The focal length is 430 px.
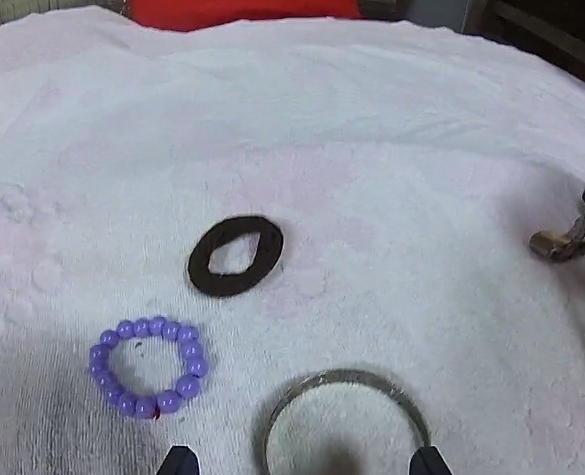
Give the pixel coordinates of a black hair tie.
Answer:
(235, 254)

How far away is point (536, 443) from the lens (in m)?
0.137

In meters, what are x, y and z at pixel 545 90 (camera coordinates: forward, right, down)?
(0.440, 0.303, -0.204)

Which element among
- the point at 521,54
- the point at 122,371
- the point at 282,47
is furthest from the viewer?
the point at 521,54

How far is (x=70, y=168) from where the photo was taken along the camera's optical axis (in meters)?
0.267

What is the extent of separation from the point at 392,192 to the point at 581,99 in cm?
42.5

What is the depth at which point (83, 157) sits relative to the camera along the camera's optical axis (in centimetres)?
27.7

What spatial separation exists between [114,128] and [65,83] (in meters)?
0.151

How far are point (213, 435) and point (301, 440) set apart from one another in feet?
0.110

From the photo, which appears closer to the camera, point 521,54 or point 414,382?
point 414,382

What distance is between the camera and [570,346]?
0.563ft

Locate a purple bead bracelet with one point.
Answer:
(148, 366)

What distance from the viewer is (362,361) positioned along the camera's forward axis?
16.5 centimetres

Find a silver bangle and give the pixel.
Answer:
(344, 449)

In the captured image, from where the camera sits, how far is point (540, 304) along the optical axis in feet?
0.621

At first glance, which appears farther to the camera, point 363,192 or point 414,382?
point 363,192

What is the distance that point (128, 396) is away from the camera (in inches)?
5.97

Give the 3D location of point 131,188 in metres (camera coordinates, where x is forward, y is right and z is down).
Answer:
(0.241, -0.094, -0.033)

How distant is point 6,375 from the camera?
0.156 m

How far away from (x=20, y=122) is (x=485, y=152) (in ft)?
1.385

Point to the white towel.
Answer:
(370, 148)
